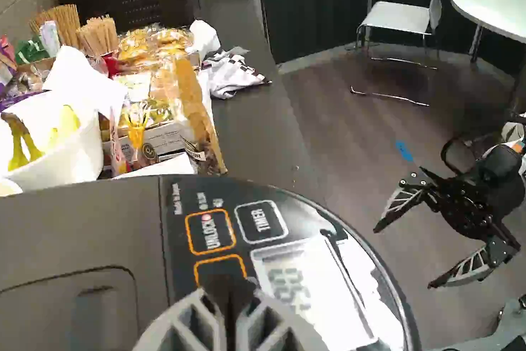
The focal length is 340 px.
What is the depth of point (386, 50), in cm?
289.2
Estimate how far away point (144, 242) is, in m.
0.140
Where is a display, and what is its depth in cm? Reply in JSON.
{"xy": [301, 273], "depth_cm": 12.3}
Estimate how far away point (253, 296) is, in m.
0.109
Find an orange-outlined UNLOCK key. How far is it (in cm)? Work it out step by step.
Position in the image: (209, 229)
Edge pixels: (187, 236), (232, 227)
Span in pixels = sqrt((232 - 187)^2 + (236 - 227)^2) = 46 px
Physical span ≈ 1.9 cm
Distance from the camera = focal length * physical span / span in pixels = 340 * 1.9 / 46 = 14.0 cm
